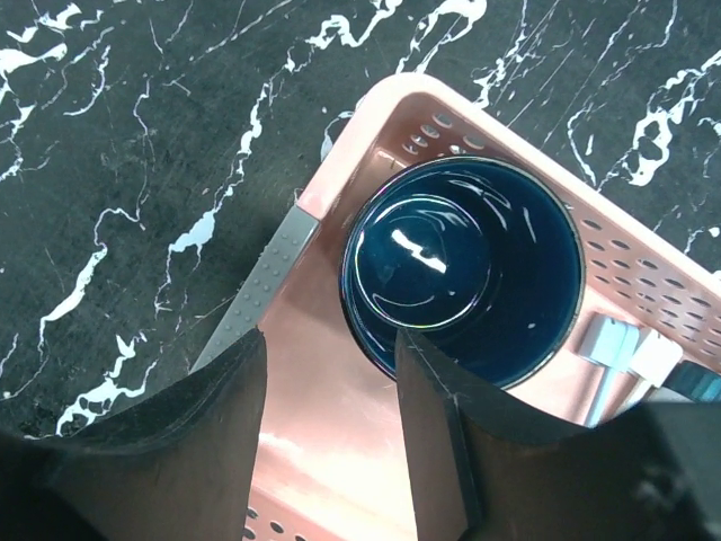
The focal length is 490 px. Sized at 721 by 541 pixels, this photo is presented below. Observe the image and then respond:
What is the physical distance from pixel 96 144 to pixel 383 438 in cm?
21.3

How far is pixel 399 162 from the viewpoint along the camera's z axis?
256 mm

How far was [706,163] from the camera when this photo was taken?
284 millimetres

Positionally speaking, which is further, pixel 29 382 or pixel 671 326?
pixel 671 326

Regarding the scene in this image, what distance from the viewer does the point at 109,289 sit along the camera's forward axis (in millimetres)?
243

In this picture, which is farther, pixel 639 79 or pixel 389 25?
pixel 639 79

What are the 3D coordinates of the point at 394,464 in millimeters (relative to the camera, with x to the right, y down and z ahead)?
(19, 107, 268)

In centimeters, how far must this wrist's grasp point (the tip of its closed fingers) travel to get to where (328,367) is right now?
11.5

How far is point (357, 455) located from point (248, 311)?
0.133 meters

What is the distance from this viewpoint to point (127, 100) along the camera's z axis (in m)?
0.238

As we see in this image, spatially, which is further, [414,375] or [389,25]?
[389,25]

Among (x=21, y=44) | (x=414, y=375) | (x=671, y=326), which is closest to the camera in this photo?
(x=414, y=375)

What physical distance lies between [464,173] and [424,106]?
1.15 inches

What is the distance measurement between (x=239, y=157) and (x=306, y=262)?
0.064 meters

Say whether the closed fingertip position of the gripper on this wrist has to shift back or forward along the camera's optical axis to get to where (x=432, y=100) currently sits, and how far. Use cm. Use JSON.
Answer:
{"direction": "forward", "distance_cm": 3.0}

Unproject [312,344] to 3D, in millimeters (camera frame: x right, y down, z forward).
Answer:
(-25, 39, 257)

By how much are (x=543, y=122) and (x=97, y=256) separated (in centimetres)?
24.5

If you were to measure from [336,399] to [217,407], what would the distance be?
0.183 meters

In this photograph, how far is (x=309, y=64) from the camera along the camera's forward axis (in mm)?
249

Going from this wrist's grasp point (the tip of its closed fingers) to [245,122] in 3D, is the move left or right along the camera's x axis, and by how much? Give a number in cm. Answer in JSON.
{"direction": "left", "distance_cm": 4.4}

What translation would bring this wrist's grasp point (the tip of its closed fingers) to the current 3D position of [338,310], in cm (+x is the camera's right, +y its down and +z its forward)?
(0.3, 0.2, 10.9)

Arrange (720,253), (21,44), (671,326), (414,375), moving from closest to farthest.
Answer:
(414,375), (21,44), (671,326), (720,253)

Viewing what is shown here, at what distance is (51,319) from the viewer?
24.0 centimetres

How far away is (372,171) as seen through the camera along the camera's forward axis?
254 mm

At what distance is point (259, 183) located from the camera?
250 millimetres

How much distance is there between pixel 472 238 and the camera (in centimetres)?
25.4

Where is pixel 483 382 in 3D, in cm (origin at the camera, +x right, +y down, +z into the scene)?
(2.5, 2.2, 9.9)
